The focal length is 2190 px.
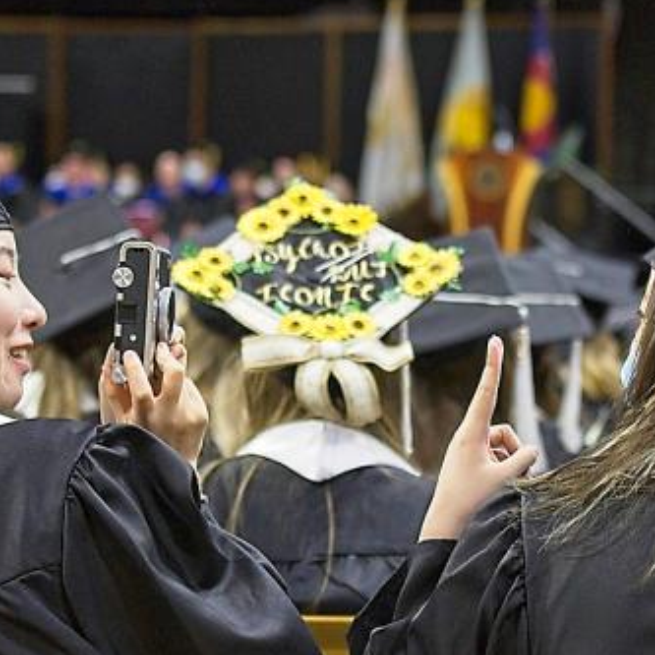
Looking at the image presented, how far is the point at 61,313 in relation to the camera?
4921 millimetres

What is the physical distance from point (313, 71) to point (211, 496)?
1438 centimetres

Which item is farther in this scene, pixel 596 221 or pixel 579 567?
pixel 596 221

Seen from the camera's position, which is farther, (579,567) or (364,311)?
(364,311)

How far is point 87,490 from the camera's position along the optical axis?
8.73ft

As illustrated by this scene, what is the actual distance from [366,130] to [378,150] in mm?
698

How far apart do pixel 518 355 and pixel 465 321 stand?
231 mm

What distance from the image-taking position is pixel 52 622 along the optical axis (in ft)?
8.73

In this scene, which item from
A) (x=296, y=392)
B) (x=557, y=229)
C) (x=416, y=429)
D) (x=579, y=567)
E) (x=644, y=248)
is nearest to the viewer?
(x=579, y=567)

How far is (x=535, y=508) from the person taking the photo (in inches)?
102

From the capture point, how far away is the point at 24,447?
9.03ft

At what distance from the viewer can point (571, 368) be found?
19.9ft

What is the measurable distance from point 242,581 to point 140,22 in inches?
684

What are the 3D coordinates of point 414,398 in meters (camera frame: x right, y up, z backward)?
(0.20, -0.16, -5.02)

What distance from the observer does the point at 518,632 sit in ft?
8.33

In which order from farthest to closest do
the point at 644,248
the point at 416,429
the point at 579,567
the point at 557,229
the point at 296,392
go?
the point at 557,229 → the point at 644,248 → the point at 416,429 → the point at 296,392 → the point at 579,567

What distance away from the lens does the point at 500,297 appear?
5.11 m

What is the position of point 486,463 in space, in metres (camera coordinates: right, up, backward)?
(0.19, -0.16, -2.65)

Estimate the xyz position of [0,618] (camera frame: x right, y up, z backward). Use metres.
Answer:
(-0.40, -0.36, -2.67)

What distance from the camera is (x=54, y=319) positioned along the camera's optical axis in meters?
4.90

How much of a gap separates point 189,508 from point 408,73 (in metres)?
15.1

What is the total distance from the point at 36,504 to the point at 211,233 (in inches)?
111
